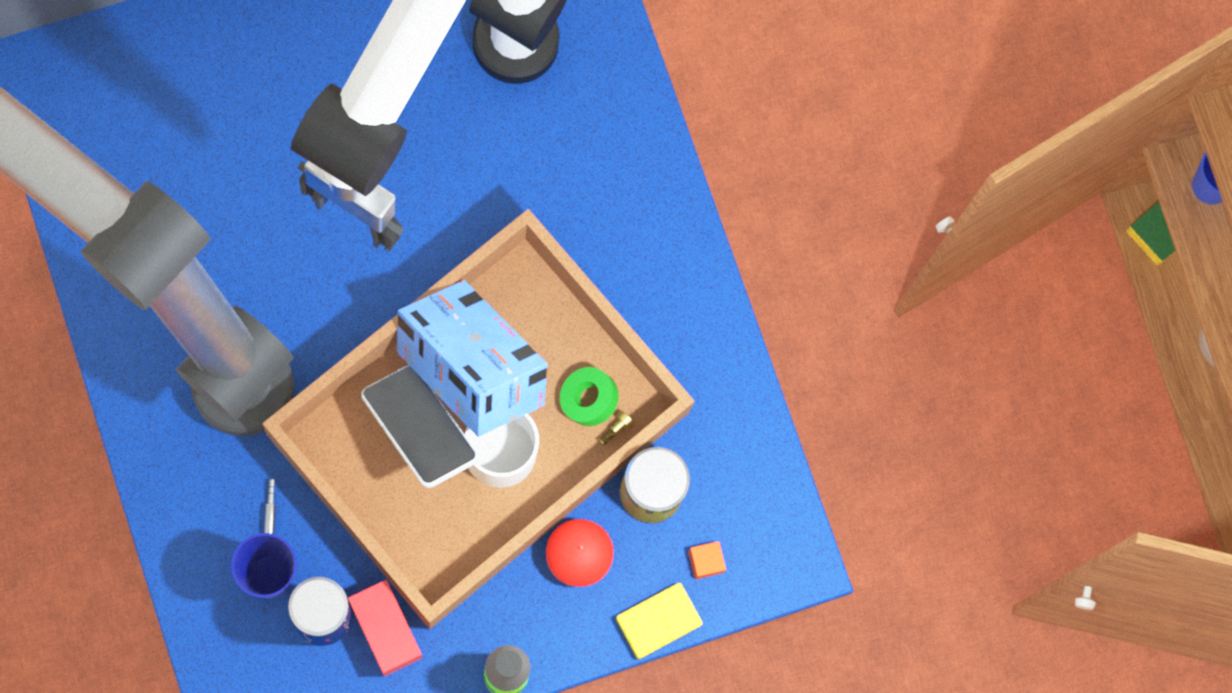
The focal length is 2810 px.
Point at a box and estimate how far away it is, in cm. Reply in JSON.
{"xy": [472, 358], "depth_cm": 319.0}
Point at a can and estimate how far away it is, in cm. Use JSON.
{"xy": [654, 485], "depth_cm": 320.7}
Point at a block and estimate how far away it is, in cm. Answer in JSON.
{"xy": [385, 628], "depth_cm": 321.7}
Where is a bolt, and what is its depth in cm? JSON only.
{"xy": [617, 427], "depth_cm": 331.0}
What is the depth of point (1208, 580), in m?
3.513
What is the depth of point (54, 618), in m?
4.051
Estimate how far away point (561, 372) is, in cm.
333.7
